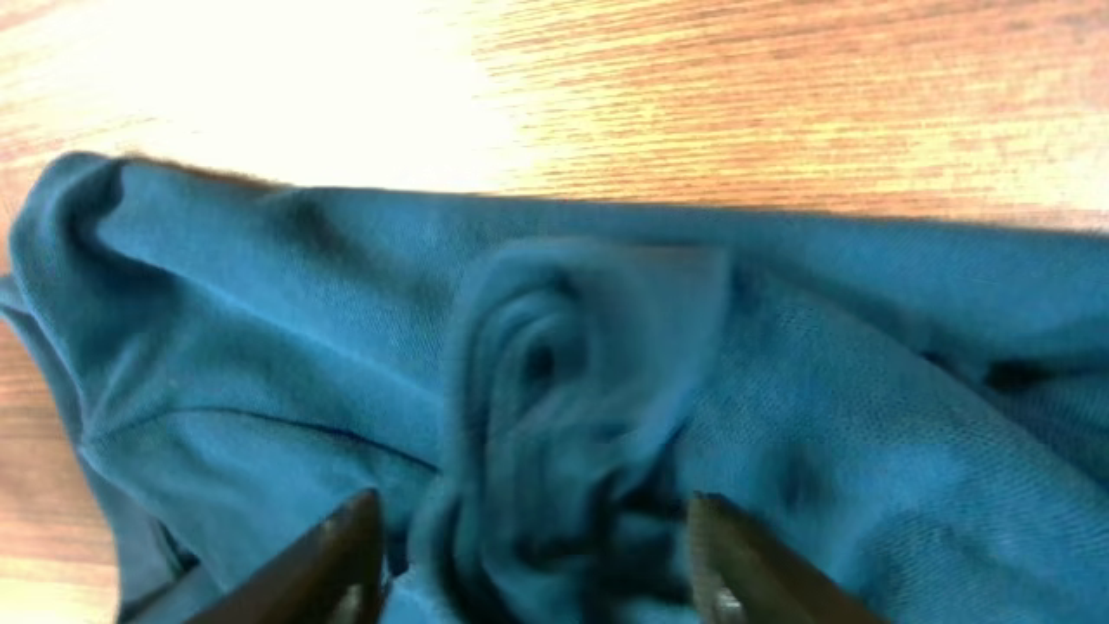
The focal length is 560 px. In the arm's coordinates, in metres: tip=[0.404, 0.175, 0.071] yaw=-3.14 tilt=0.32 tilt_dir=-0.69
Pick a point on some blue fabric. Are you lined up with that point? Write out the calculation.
Blue fabric: pixel (532, 363)
Spot straight below the gripper: (600, 400)
Gap right in the picture ≈ -0.019 m
Gap up in the picture ≈ 0.007 m
Picture right, in the arm's axes = (cos(yaw), sin(yaw)) = (cos(-3.14), sin(-3.14)) = (-1.000, -0.002)
Picture up, in the arm's axes = (-sin(yaw), cos(yaw)) = (0.002, -1.000)
Move = gap right × picture right + gap up × picture up = -0.019 × (-1.000, -0.002) + 0.007 × (0.002, -1.000) = (0.019, -0.007) m
Target = tip + move = (0.404, 0.175) + (0.019, -0.007) = (0.423, 0.168) m
Distance to move = √(0.019² + (-0.007)²) = 0.02025 m
Lined up (within 0.02 m)? 0.02025 ≥ 0.02, so no
